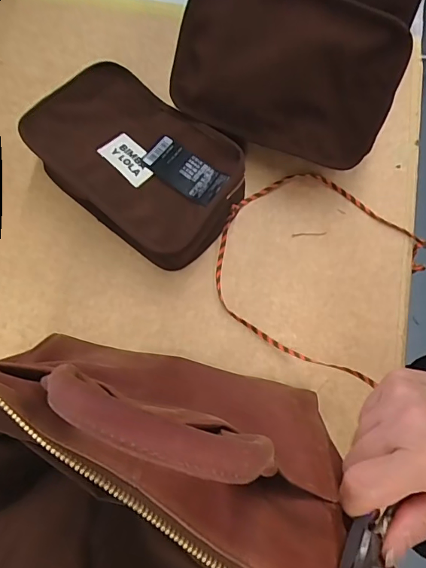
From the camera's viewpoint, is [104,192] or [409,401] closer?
[409,401]

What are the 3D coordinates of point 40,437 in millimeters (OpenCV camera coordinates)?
(-75, 66, 186)

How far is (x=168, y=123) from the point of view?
16.05 inches

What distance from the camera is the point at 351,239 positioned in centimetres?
42.0

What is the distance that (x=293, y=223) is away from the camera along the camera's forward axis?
0.42 meters

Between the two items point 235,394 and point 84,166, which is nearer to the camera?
point 235,394

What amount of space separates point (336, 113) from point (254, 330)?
20.5 cm

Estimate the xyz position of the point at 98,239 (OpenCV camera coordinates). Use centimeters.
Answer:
(-11.2, -4.3, 42.1)

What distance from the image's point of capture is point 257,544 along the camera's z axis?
0.20 m

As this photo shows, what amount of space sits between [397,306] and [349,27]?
242mm

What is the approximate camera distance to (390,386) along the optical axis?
263 mm

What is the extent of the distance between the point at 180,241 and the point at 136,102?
0.512ft

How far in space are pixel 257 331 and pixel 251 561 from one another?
8.62 inches

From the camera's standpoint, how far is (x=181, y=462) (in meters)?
0.15

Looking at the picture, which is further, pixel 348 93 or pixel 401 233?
pixel 401 233

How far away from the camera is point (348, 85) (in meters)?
0.36

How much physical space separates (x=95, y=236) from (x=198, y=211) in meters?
0.12

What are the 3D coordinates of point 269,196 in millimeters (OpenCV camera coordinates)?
(57, -87, 430)

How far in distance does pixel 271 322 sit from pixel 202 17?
0.895ft

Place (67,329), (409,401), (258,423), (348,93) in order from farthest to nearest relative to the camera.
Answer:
(67,329) > (348,93) > (258,423) > (409,401)

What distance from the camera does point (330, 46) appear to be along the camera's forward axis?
0.34 metres

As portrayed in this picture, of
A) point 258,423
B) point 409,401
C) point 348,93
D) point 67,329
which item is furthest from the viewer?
point 67,329

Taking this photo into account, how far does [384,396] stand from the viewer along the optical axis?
0.26m
